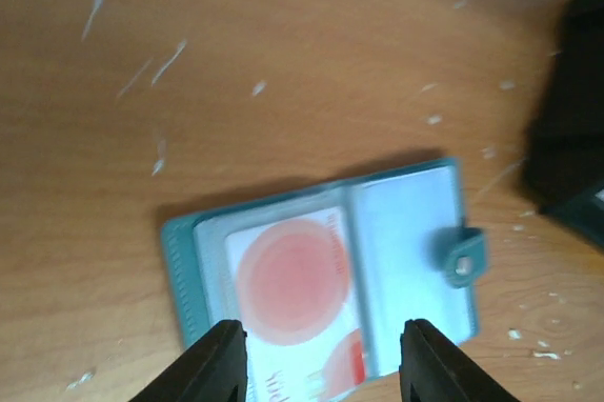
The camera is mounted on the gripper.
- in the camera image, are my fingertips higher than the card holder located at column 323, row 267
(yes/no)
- No
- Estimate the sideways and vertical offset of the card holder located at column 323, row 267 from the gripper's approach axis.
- Right by 0.1 cm and down by 3.3 cm
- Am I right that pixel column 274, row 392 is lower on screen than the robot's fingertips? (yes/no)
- Yes
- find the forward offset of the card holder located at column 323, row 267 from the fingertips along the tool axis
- About 7.9 cm
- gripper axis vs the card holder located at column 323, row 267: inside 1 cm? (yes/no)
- No
